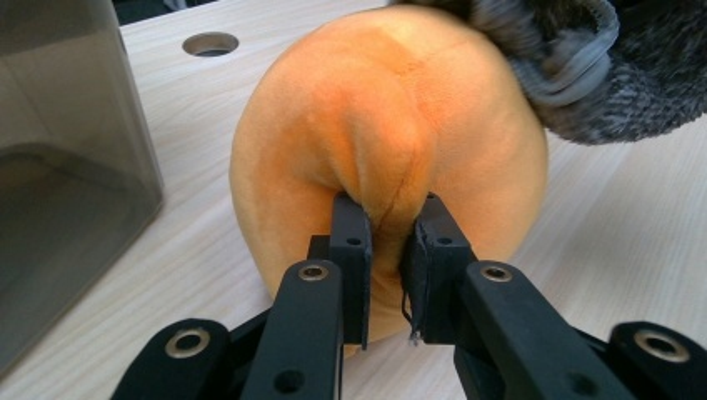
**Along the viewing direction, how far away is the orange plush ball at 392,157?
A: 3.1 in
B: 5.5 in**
A: 3.1 in

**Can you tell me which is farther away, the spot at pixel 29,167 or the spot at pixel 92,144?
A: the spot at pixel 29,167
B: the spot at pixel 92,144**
B: the spot at pixel 92,144

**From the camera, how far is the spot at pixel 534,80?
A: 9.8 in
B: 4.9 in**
B: 4.9 in

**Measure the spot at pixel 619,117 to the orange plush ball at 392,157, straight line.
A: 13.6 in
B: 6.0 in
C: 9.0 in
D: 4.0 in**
D: 4.0 in

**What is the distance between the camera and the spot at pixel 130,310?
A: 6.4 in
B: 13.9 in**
A: 6.4 in

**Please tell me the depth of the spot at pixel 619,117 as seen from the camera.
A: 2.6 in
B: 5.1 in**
B: 5.1 in

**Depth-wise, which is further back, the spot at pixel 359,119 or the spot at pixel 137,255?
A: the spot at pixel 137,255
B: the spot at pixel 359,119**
A: the spot at pixel 137,255

